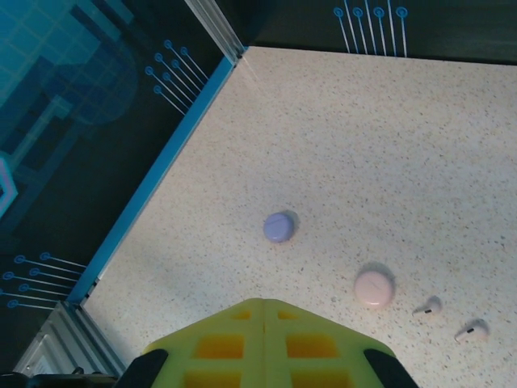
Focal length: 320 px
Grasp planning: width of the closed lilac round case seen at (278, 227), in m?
0.049 m.

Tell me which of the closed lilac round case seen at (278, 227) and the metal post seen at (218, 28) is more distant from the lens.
The metal post.

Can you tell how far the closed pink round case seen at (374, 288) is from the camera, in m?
0.400 m.

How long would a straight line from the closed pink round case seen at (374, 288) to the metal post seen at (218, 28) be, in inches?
26.3 in.

